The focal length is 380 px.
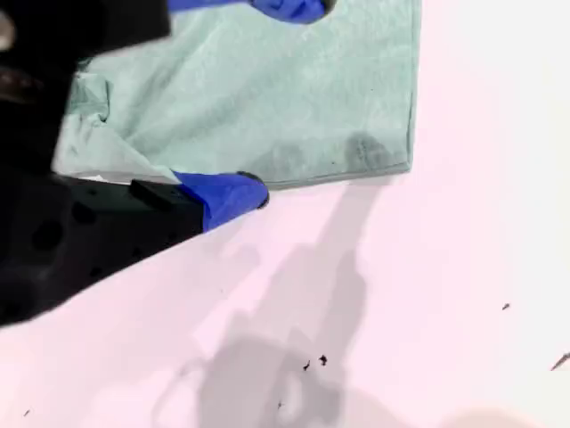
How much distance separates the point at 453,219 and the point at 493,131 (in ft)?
0.115

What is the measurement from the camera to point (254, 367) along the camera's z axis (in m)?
0.158

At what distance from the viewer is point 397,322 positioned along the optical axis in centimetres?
13.4

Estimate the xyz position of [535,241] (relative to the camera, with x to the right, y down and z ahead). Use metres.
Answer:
(0.069, 0.011, 0.116)

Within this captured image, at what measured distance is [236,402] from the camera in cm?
15.8

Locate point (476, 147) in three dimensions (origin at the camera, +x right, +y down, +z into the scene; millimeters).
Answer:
(59, -22, 133)

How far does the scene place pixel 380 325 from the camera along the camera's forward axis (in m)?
0.137

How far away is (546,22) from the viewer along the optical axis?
0.131 metres

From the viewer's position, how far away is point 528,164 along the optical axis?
0.123 metres

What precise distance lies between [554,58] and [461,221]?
0.212 ft

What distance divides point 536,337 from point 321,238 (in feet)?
0.260

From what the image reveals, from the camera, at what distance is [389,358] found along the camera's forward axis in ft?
0.432

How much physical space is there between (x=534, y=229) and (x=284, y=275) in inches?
3.66

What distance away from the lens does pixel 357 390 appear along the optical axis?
0.134 metres
